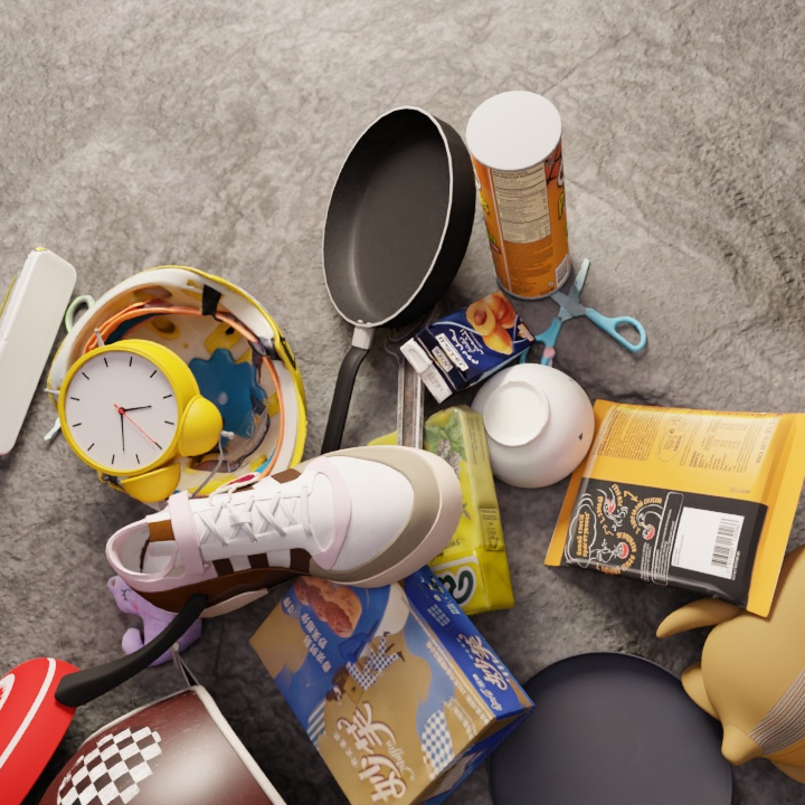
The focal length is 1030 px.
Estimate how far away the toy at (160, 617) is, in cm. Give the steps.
Opposite edges: (107, 586), (201, 633)
True span across the view ~ 9.7 cm
Span in pixels = sqrt((201 - 107)**2 + (633 - 586)**2) = 105 px
Depth = focal length * true span / span in pixels = 1030 * 9.7 / 105 = 95.2 cm
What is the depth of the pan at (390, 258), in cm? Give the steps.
Opposite edges: (434, 115), (322, 452)
True span across the view ~ 33.2 cm
Span in pixels = sqrt((434 - 322)**2 + (452 - 115)**2) = 355 px
Depth = focal length * true span / span in pixels = 1030 * 33.2 / 355 = 96.3 cm
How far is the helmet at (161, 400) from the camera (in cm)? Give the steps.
Opposite edges: (46, 385), (303, 385)
True span across the view ~ 23.7 cm
Span in pixels = 303 - 46 = 257 px
Depth = focal length * true span / span in pixels = 1030 * 23.7 / 257 = 95.0 cm
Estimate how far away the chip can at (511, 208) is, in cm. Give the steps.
Opposite edges: (503, 92), (549, 296)
True span across the view ~ 18.3 cm
Span in pixels = sqrt((549 - 503)**2 + (296 - 92)**2) = 209 px
Depth = focal length * true span / span in pixels = 1030 * 18.3 / 209 = 90.2 cm
